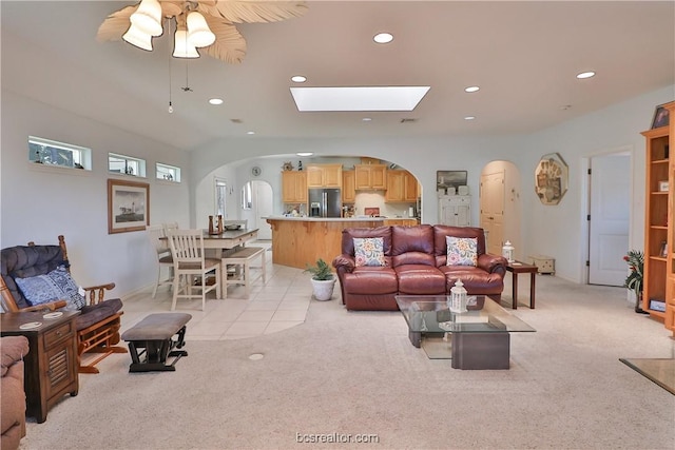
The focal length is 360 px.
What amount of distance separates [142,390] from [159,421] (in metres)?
0.45

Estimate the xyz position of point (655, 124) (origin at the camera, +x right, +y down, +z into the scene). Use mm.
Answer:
(3735, -1177, 4191)

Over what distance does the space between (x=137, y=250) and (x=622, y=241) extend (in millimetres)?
7078

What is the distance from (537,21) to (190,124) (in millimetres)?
4902

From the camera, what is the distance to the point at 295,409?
2.21 metres

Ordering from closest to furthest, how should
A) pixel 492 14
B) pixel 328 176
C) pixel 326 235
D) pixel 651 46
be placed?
1. pixel 492 14
2. pixel 651 46
3. pixel 326 235
4. pixel 328 176

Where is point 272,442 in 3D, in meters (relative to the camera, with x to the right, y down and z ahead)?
(-0.35, 1.17, 1.92)

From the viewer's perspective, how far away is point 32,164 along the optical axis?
3398 millimetres

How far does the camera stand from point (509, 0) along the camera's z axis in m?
2.27

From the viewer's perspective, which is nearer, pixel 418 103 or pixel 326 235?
pixel 418 103

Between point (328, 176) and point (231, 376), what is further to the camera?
point (328, 176)

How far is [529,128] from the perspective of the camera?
20.2 feet

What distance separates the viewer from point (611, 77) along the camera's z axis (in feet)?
12.2

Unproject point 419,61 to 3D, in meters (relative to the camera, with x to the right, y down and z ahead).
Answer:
(0.74, -1.49, 3.25)

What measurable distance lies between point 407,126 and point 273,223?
132 inches

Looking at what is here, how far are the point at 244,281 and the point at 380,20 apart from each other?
361 centimetres

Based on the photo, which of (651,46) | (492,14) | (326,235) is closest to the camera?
(492,14)

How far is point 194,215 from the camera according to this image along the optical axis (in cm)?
697

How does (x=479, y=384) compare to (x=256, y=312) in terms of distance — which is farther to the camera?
(x=256, y=312)

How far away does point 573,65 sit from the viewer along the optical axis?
3.37 m

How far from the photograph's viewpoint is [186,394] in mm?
2389

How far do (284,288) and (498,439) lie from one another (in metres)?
3.90

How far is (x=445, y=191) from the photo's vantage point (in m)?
6.89
